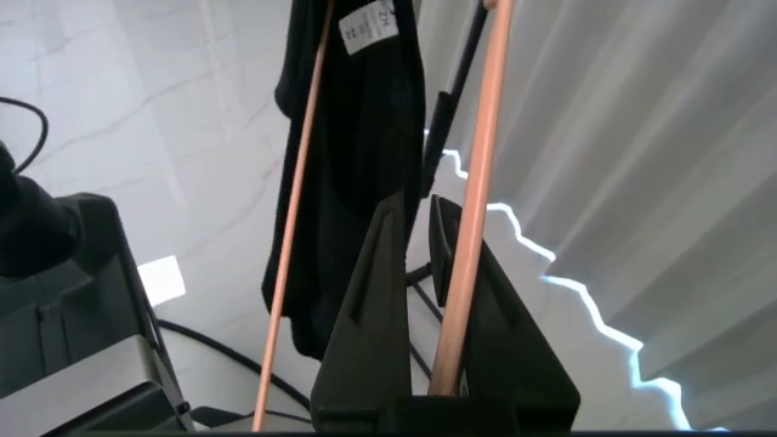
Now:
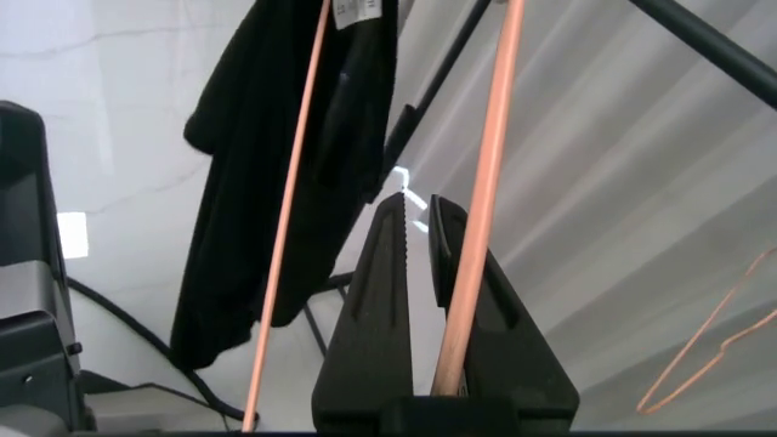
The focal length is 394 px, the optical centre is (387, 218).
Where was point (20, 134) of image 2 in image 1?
[97, 222]
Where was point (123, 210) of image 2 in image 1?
[203, 252]
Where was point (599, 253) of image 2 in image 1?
[687, 196]
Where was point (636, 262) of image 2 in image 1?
[736, 198]
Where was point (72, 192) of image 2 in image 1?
[157, 244]
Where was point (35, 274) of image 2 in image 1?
[137, 348]
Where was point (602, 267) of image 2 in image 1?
[694, 211]
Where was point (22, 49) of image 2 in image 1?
[93, 128]
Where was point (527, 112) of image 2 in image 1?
[572, 62]
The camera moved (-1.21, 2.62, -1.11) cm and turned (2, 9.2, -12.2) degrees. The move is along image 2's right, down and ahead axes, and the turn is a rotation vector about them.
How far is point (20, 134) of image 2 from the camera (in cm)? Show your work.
Match in image 1: (97, 222)
Lens distortion: too large to triangulate
Depth by eye ≈ 38.5 cm
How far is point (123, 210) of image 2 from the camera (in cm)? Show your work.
Match in image 1: (203, 252)
Lens distortion: small
Without the rotation = (203, 252) rotated by (-2, -9.2, 12.2) degrees = (114, 219)
Shift in x = 114 − 123 = -9 px, too small to triangulate
Depth by eye ≈ 120.3 cm
